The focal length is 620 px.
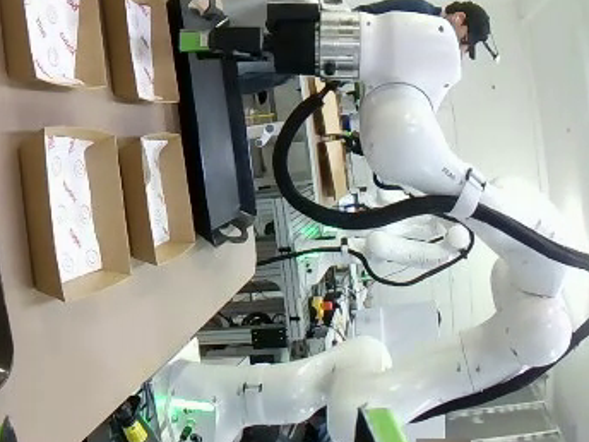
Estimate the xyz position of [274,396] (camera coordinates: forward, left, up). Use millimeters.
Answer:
(1059, 30, -307)

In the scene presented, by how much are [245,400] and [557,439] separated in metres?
4.32

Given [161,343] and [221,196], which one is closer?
[161,343]

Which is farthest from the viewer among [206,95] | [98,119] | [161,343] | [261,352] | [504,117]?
[504,117]

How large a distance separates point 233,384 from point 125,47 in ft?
2.11

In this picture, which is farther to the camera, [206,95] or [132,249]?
[206,95]

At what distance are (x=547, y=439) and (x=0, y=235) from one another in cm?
498.7

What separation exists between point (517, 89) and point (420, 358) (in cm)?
400.6

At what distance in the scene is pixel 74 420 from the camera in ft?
1.66

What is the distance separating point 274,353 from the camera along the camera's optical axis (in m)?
2.72

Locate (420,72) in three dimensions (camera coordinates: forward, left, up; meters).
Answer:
(0.726, -0.155, 0.177)

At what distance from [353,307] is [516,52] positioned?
256.3cm

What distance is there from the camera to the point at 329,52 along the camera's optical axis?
717 millimetres

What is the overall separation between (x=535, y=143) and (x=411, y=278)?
2.45 meters

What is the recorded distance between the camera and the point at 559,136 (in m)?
4.24

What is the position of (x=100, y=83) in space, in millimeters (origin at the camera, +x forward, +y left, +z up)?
(605, 197, 143)

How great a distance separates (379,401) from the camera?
976mm

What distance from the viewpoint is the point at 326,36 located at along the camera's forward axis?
71.3cm

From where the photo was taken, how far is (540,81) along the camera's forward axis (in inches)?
176.63

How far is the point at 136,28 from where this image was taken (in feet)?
2.35

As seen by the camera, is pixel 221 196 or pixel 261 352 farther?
pixel 261 352

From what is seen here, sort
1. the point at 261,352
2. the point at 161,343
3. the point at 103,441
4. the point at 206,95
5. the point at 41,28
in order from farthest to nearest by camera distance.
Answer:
the point at 261,352 > the point at 206,95 > the point at 103,441 > the point at 161,343 > the point at 41,28

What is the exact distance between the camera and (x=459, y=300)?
163.48 inches
